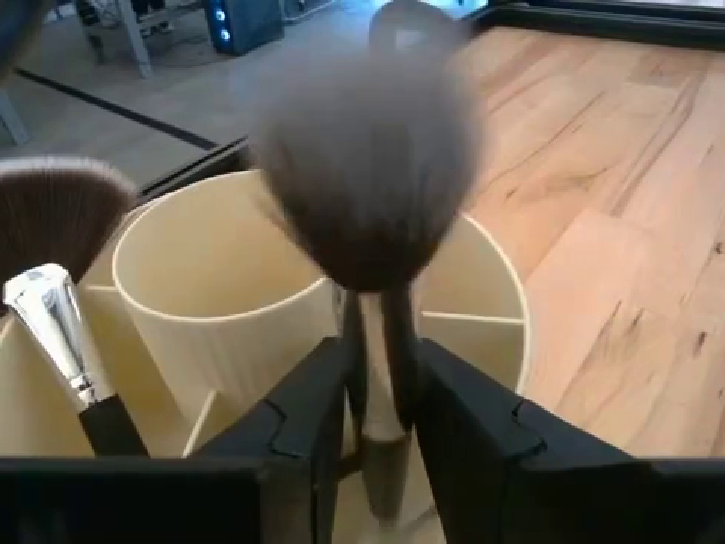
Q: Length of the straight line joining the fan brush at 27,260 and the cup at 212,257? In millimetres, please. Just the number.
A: 60
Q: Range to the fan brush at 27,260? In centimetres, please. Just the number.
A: 15
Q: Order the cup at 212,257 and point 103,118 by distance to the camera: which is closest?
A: cup at 212,257
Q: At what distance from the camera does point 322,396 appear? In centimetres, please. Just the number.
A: 8
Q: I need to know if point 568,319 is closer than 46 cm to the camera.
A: yes
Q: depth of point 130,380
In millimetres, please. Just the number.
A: 149
